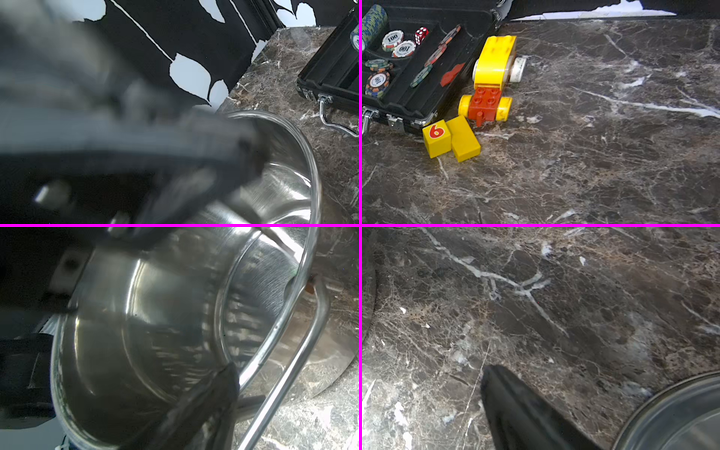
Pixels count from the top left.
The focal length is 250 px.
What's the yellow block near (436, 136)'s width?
About 3.3 cm.
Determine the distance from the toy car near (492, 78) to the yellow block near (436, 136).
Straight line: 8.6 cm.
